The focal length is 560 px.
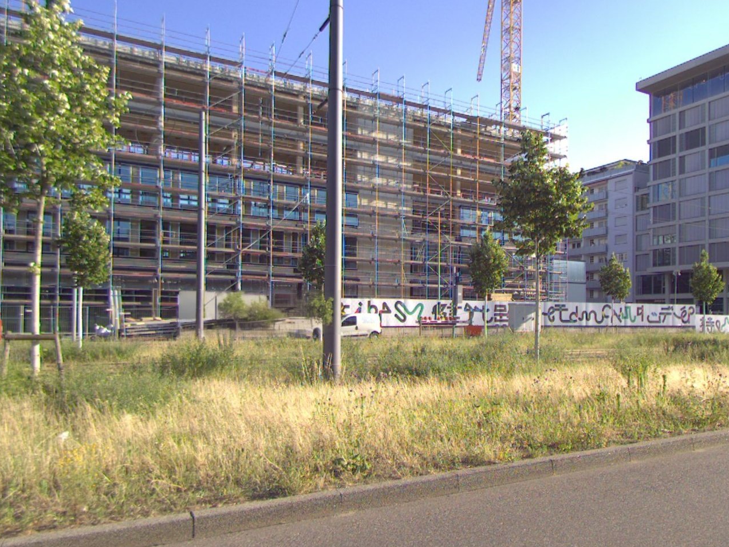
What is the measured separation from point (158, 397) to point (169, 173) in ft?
127

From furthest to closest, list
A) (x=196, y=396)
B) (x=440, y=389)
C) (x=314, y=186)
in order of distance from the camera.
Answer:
(x=314, y=186)
(x=440, y=389)
(x=196, y=396)

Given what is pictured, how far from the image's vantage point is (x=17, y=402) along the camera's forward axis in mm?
7095

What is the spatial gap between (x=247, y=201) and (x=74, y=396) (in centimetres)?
4035

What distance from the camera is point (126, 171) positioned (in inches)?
1682

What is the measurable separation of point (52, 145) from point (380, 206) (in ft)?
139

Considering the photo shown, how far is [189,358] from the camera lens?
1238 centimetres

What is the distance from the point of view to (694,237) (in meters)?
74.0

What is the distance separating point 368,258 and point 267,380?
3974 centimetres

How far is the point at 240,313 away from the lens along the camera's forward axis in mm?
38860

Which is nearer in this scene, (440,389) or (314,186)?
(440,389)

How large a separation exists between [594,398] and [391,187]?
43.4 meters

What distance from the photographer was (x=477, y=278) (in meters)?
31.5

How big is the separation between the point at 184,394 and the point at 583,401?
5979mm

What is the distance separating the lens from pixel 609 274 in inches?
1405

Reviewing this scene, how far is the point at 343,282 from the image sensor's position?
49608 mm

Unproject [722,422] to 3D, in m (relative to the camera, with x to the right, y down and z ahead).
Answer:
(4.31, 1.72, 6.39)

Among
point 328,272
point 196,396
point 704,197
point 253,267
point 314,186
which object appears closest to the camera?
point 196,396

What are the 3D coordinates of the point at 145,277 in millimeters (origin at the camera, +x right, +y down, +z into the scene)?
(-15915, 324, 42816)

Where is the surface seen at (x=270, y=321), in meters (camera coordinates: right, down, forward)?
(-6.44, 3.21, 39.69)

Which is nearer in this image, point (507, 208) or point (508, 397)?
point (508, 397)

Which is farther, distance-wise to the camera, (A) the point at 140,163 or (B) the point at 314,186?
(B) the point at 314,186

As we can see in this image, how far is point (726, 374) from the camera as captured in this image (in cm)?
944
